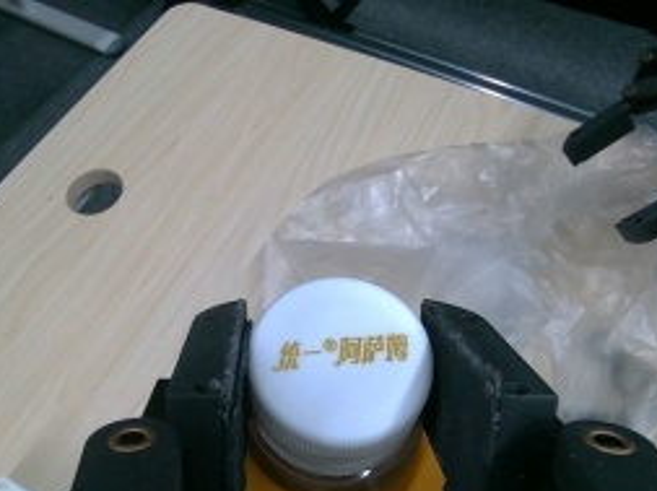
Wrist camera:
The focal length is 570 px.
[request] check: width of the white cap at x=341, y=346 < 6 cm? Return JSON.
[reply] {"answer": true}
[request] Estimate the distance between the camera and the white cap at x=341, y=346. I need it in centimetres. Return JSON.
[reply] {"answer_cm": 8.6}
